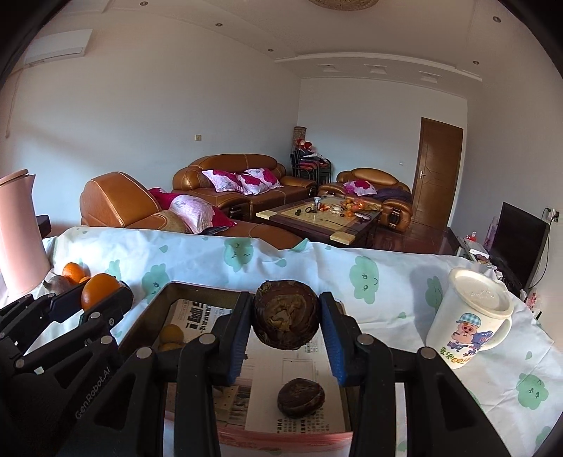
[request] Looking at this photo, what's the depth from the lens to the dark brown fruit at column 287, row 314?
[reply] Approximately 10.1 centimetres.
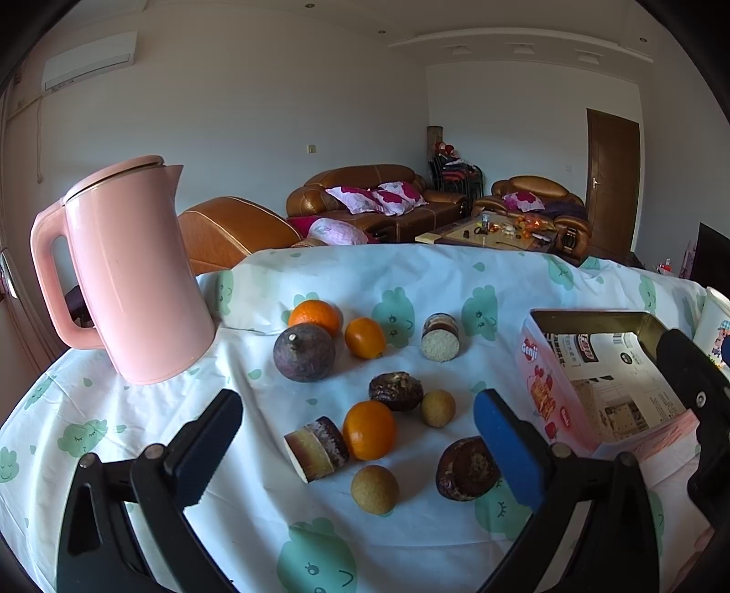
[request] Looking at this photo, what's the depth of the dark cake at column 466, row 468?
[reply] Approximately 11.6 centimetres.
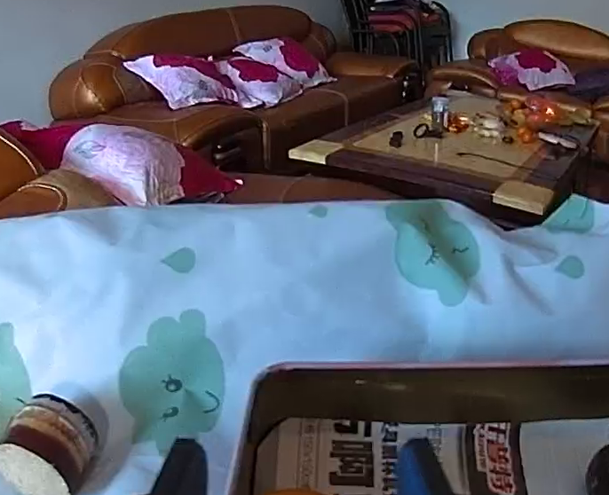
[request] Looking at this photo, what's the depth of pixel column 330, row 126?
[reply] Approximately 267.6 centimetres.
